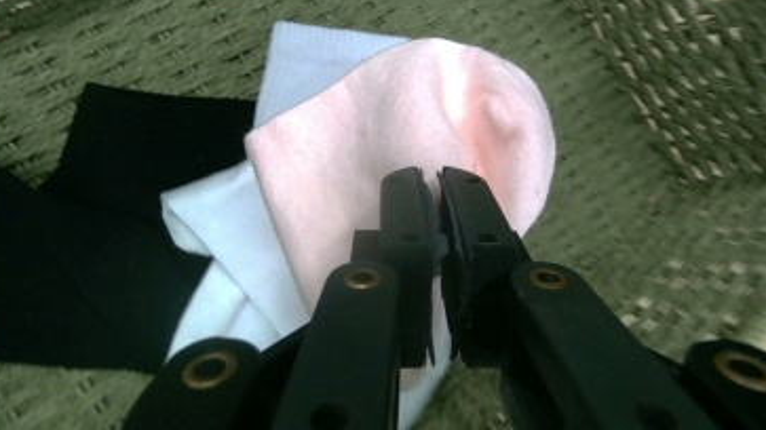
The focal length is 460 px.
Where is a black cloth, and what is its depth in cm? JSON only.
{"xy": [70, 279], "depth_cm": 17.9}
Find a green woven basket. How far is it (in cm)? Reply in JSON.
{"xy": [682, 76], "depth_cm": 24.1}
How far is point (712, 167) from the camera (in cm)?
25.3
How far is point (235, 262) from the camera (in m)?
0.187
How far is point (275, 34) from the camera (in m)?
0.220
